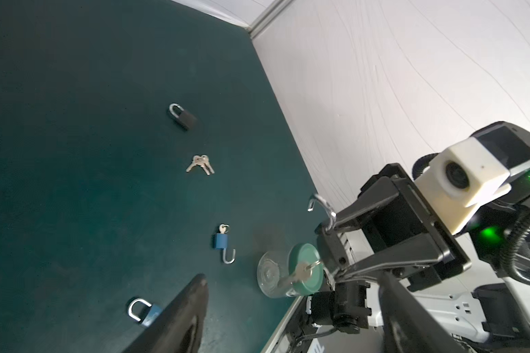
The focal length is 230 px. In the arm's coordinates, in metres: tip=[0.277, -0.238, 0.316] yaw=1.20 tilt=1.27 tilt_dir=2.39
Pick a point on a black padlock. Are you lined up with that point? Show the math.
Black padlock: pixel (183, 118)
Spot straight below the gripper: (75, 320)
Offset right in the image ~ 0.032 m
Offset up in the image ~ 0.306 m
Image right, in the arm's axes = (cos(yaw), sin(yaw)) = (cos(1.20), sin(1.20)) = (0.362, 0.932)
Image up, in the arm's axes = (-sin(yaw), cos(yaw)) = (-0.932, 0.362)
Move = offset right * image right + offset up * image up = 0.032 * (0.362, 0.932) + 0.306 * (-0.932, 0.362) = (-0.274, 0.141) m
Target = tip + move = (0.277, -0.238) + (-0.274, 0.141) = (0.003, -0.097) m
Distance to move = sqrt((-0.274)**2 + 0.141**2) = 0.308 m
Lined up (within 0.02 m)? 0.308 >= 0.02, so no
